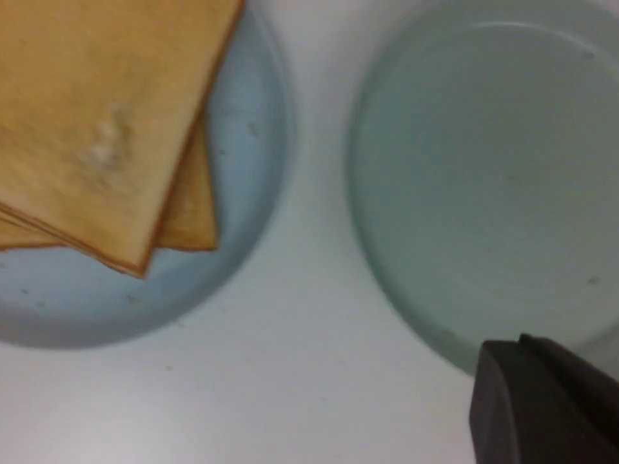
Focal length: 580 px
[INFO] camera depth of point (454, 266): 29.4 centimeters
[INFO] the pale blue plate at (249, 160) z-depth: 28.3 centimeters
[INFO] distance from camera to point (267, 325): 27.7 centimeters
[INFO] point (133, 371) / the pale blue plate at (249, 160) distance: 11.3 centimeters
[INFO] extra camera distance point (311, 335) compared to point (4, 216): 5.1 centimeters
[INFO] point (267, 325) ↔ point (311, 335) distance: 2.2 centimeters
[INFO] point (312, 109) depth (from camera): 29.2 centimeters
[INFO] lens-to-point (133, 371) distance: 26.3 centimeters
